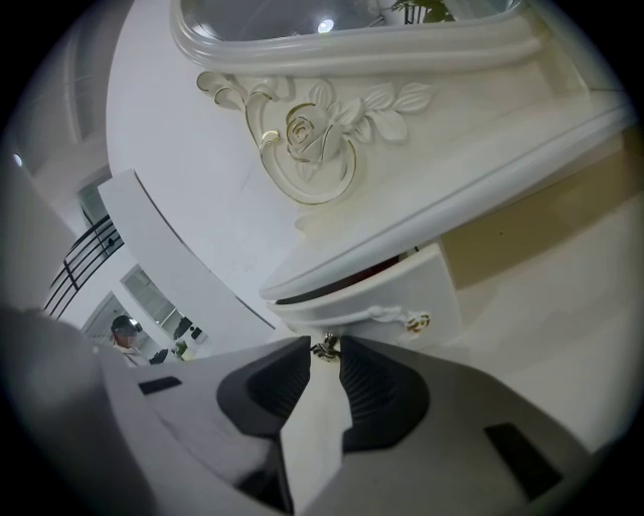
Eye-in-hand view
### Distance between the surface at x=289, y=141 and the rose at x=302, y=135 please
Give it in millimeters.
Estimated: 19 mm.

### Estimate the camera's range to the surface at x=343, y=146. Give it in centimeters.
Somewhere near 14.3 cm.

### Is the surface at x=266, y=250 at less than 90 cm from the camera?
yes

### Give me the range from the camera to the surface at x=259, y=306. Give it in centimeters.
72.3 cm or so.

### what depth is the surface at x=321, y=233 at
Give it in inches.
Maybe 9.3 in.

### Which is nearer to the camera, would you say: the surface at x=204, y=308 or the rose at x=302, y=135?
The rose at x=302, y=135, by the look of it.

